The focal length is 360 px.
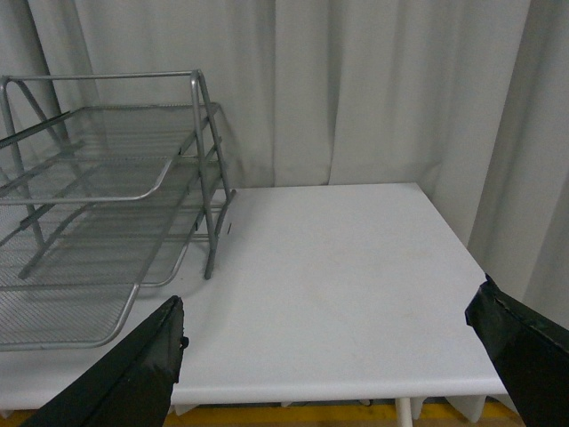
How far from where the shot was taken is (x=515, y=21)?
547 millimetres

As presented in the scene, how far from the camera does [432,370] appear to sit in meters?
0.37

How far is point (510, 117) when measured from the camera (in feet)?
2.15

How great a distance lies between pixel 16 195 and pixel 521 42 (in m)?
0.81

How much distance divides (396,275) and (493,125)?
342 mm

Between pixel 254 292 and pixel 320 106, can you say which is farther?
pixel 320 106

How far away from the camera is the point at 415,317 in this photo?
43.9cm

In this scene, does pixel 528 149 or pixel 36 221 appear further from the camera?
pixel 528 149

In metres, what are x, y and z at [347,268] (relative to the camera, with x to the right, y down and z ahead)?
(0.092, 0.075, 0.527)

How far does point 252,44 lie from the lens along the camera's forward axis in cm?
60.8

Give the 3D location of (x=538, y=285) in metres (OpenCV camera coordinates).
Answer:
(0.548, 0.145, 0.758)

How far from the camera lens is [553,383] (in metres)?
0.07

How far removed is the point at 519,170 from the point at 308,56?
46.4cm

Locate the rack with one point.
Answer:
(99, 230)

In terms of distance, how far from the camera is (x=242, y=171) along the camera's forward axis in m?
0.74

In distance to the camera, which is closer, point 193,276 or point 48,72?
point 193,276

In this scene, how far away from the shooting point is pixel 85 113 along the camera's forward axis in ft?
2.17

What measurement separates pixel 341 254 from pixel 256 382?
24.8 centimetres
